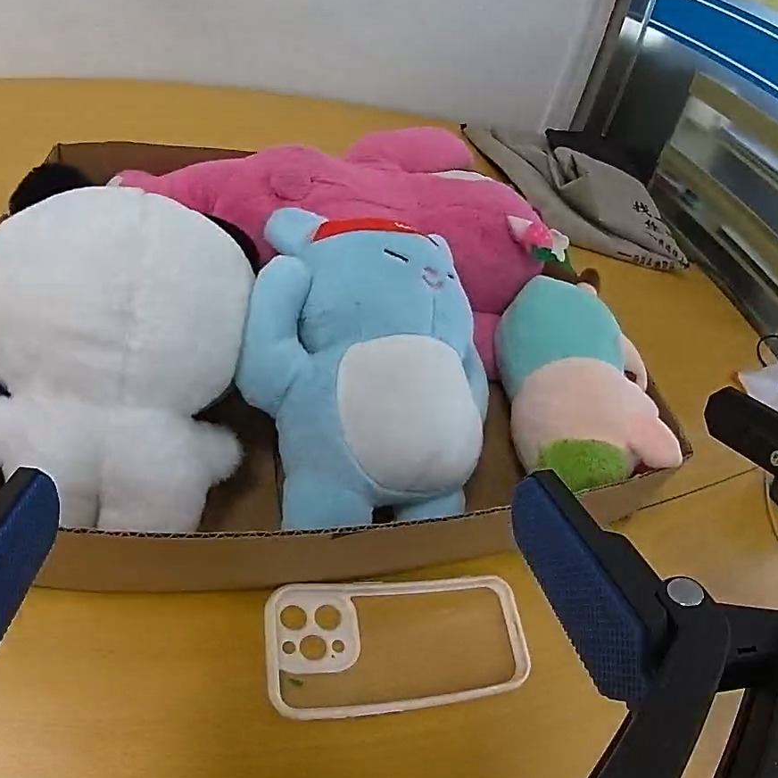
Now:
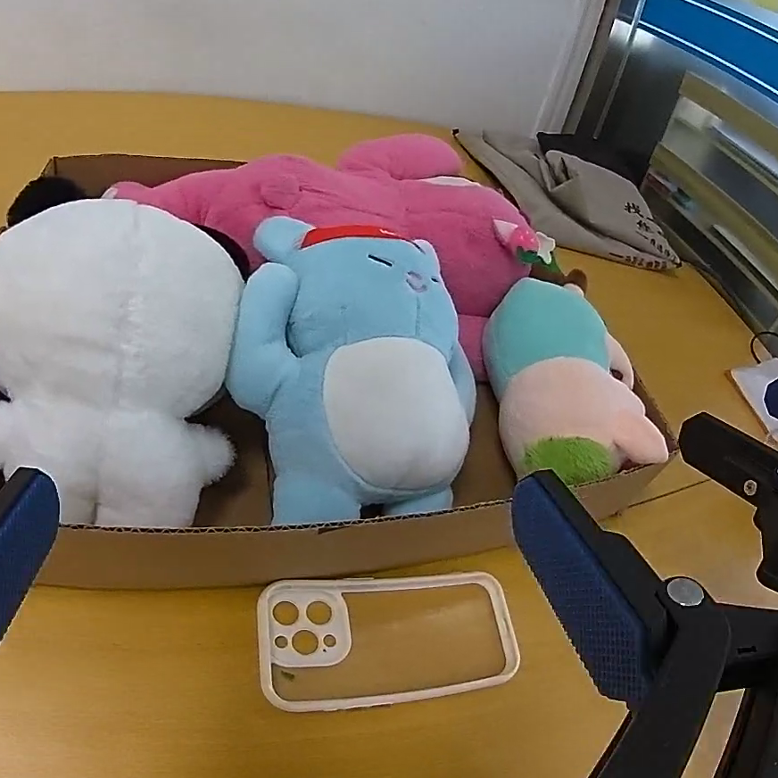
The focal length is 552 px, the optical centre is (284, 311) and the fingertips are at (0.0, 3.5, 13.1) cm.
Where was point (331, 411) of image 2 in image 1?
[344, 410]
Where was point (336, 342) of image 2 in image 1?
[350, 338]
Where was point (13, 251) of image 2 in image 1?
[15, 240]
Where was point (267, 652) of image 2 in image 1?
[274, 658]
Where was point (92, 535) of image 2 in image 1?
[94, 539]
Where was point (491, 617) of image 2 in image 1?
[500, 622]
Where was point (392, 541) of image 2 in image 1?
[401, 544]
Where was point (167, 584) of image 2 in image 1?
[171, 587]
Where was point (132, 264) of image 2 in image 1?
[138, 255]
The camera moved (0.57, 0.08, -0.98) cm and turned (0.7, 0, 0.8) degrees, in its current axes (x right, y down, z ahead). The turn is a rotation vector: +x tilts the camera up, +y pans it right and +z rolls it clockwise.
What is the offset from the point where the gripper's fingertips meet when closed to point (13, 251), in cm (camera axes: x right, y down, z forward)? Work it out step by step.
Same point in image 1: (15, 240)
Lens distortion: too large to triangulate
Depth: about 24.8 cm
Right of the camera: about -13.4 cm
Down from the camera: about -3.0 cm
Offset = (right, down, depth) - fingertips = (-13.4, -3.0, 24.8) - (0.0, 3.5, 13.1) = (-13.4, -6.5, 11.7) cm
Between the fingers? no
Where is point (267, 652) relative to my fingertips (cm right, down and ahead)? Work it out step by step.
Same point in image 1: (274, 658)
Lens distortion: too large to triangulate
Depth: about 24.1 cm
Right of the camera: about -0.9 cm
Down from the camera: about 17.3 cm
Offset = (right, down, depth) - fingertips = (-0.9, 17.3, 24.1) - (0.0, 3.5, 13.1) = (-0.9, 13.8, 11.0) cm
Between the fingers? no
